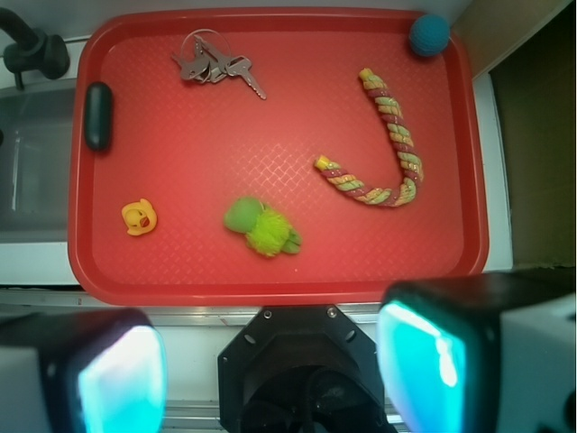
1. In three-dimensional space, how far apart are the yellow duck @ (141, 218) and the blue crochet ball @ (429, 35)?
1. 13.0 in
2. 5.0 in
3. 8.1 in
1. 13.0 in
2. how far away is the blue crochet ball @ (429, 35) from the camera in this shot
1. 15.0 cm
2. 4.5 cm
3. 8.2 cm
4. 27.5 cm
4. 27.5 cm
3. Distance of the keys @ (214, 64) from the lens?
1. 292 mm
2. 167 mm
1. 292 mm
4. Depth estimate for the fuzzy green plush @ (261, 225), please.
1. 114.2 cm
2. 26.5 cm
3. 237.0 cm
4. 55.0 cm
2. 26.5 cm
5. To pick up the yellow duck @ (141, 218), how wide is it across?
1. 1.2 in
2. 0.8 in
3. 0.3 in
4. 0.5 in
1. 1.2 in
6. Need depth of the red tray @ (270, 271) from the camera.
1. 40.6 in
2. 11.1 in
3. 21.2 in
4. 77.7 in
2. 11.1 in
